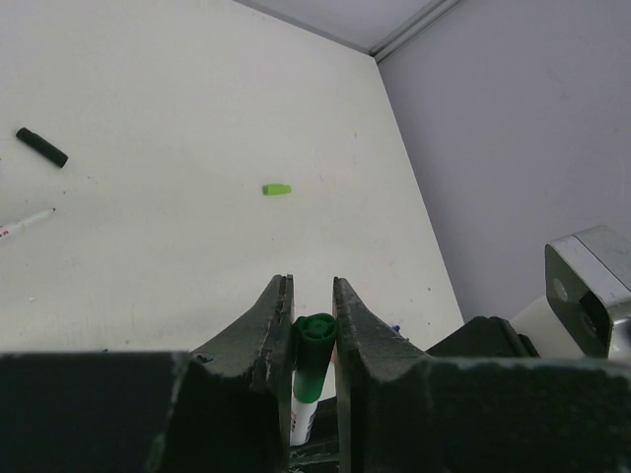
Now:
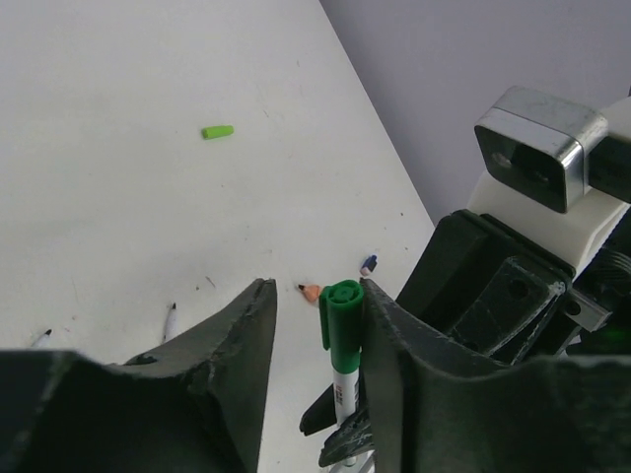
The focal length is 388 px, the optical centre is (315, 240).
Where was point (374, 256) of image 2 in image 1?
[397, 327]
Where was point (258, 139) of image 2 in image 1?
[311, 200]
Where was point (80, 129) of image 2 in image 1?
[164, 172]
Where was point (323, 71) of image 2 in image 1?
[377, 145]
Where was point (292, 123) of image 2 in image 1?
[342, 190]
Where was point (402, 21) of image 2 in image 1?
[456, 112]
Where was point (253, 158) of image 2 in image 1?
[304, 217]
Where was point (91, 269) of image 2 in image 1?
[149, 298]
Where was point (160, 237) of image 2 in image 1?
[212, 279]
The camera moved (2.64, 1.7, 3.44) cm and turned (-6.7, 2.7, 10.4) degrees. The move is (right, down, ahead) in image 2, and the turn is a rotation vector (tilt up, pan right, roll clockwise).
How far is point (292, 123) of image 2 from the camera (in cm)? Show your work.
Match in image 1: (342, 190)
Lens distortion: small
Without the rotation = (342, 190) rotated by (6.7, -2.7, -10.4) degrees = (310, 141)
Shift in x = 310 - 292 = 18 px
Pixels from centre = 310 - 315 = -5 px
Depth = (focal length × move right - pixels from centre × move ahead) / shift = (388 × 2.64 - (-5) × 3.44) / 18 = (1024.32 - (-17.2)) / 18 = 1041.52 / 18 = 57.9 cm
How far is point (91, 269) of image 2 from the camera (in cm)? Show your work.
Match in image 1: (149, 298)
Lens distortion: small
Without the rotation = (149, 298) rotated by (6.7, -2.7, -10.4) degrees = (139, 284)
Shift in x = 139 - 91 = 48 px
Pixels from centre = 139 - 315 = -176 px
Depth = (focal length × move right - pixels from centre × move ahead) / shift = (388 × 2.64 - (-176) × 3.44) / 48 = (1024.32 - (-605.44)) / 48 = 1629.76 / 48 = 34.0 cm
